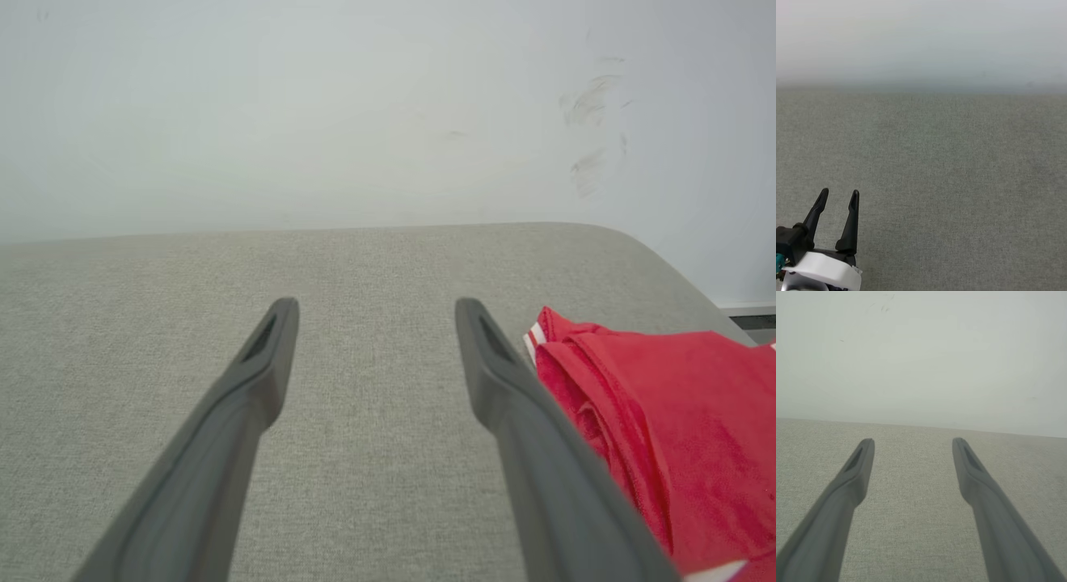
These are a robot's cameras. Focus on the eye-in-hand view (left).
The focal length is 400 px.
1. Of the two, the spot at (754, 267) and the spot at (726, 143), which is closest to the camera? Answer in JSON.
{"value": "spot at (726, 143)"}
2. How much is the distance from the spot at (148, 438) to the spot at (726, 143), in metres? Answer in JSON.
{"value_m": 0.807}
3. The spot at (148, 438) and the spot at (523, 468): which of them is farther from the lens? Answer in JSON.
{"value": "spot at (148, 438)"}
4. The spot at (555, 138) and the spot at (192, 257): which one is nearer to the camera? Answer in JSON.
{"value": "spot at (192, 257)"}
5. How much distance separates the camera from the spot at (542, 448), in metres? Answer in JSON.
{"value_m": 0.070}
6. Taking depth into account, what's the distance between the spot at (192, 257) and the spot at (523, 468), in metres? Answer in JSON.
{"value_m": 0.429}
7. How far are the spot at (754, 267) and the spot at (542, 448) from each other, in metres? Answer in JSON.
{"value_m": 0.915}
